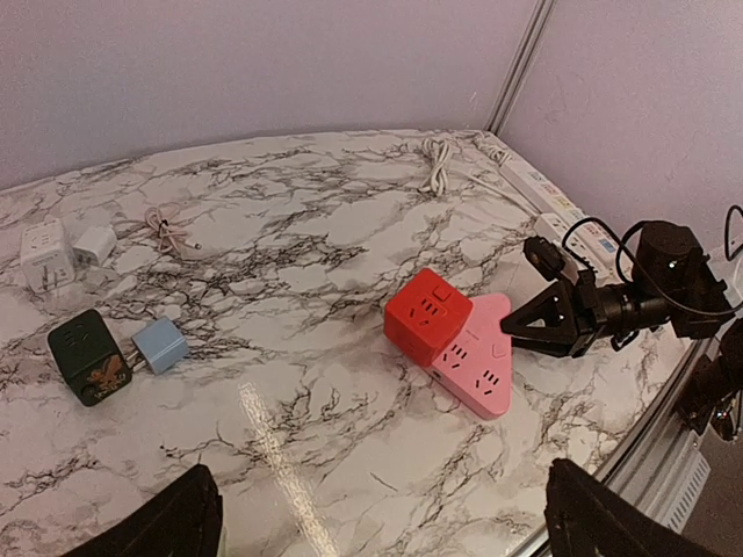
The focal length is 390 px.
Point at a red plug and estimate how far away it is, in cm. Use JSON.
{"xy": [426, 313], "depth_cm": 33.8}
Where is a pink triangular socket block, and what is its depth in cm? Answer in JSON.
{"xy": [473, 366], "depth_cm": 37.6}
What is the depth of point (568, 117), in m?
0.79
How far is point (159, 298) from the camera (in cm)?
37.8
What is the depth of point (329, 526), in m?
0.28
